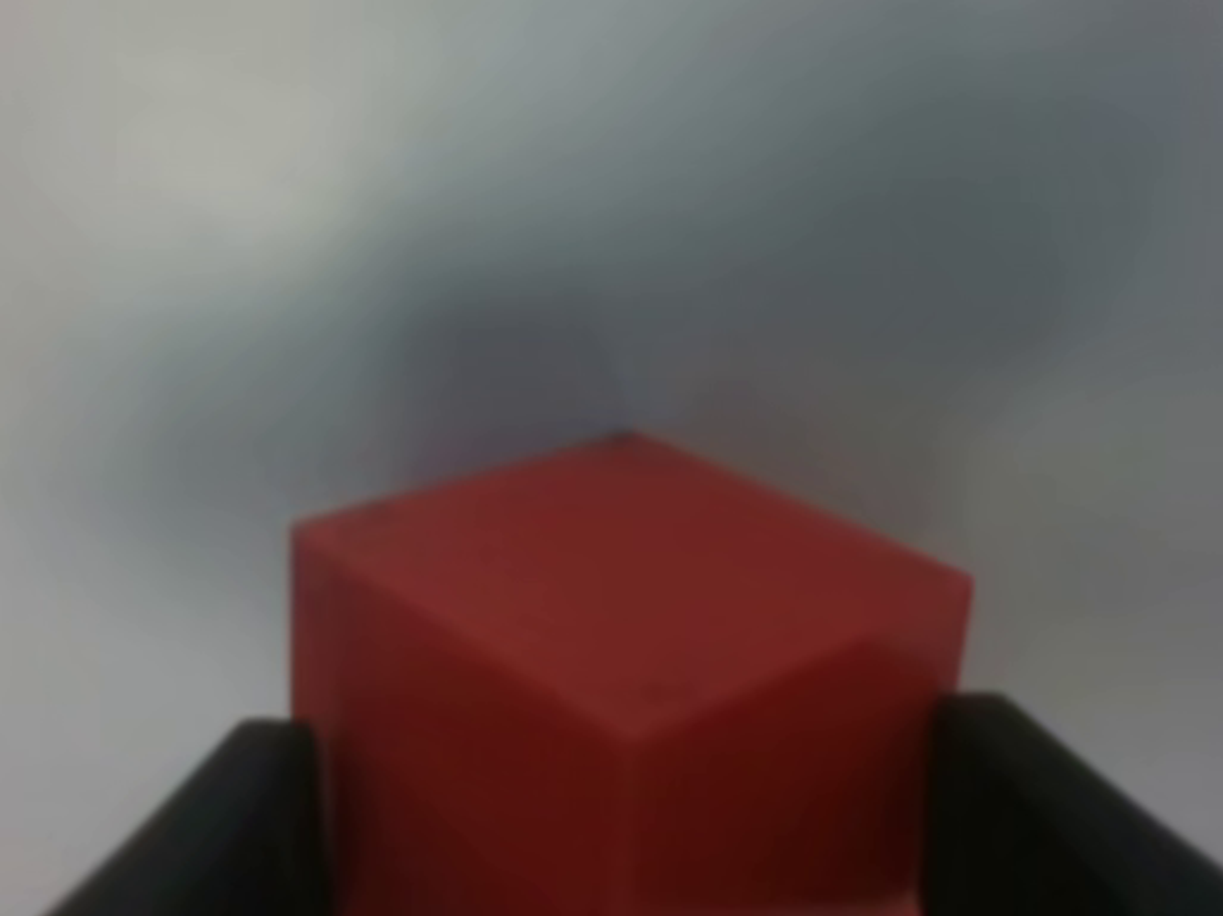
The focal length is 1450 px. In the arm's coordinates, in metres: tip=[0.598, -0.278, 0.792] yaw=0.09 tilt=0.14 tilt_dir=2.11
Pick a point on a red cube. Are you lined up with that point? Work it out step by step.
Red cube: pixel (605, 650)
Going straight down, the gripper lands at: (592, 772)
Offset right in the image ~ 0.001 m
Offset up in the image ~ 0.015 m
Image right, in the arm's axes = (cos(yaw), sin(yaw)) = (cos(0.09), sin(0.09)) = (0.996, 0.090)
Image up, in the arm's axes = (-sin(yaw), cos(yaw)) = (-0.090, 0.996)
Move = offset right * image right + offset up * image up = 0.001 * (0.996, 0.090) + 0.015 * (-0.090, 0.996) = (0.000, 0.015) m
New position = tip + move = (0.598, -0.278) + (0.000, 0.015) = (0.598, -0.263) m
Length of the move = sqrt(0.000**2 + 0.015**2) = 0.015 m
Lined up (within 0.02 m)? 0.015 < 0.02, so yes
